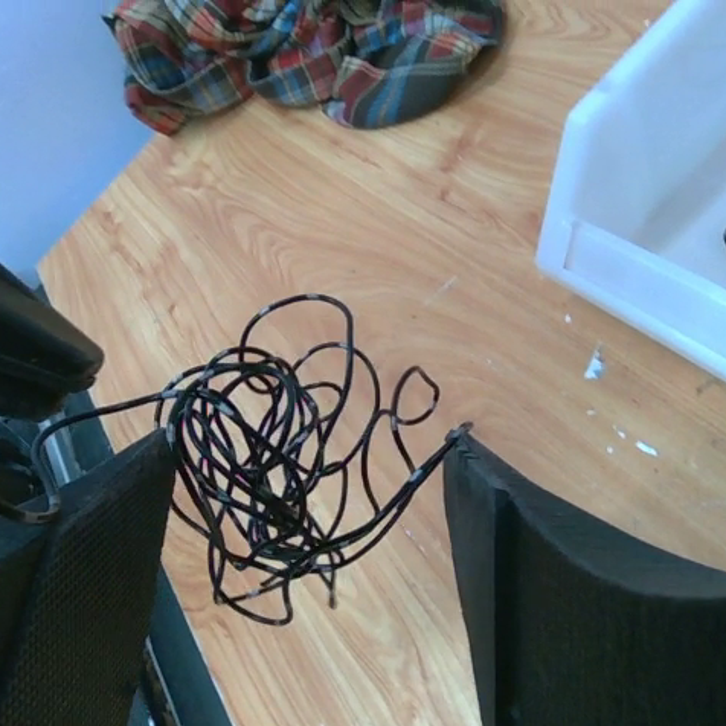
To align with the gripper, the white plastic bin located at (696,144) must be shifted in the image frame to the left.
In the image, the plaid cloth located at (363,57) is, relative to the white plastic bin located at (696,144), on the left.
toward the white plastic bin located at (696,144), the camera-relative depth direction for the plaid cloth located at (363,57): closer
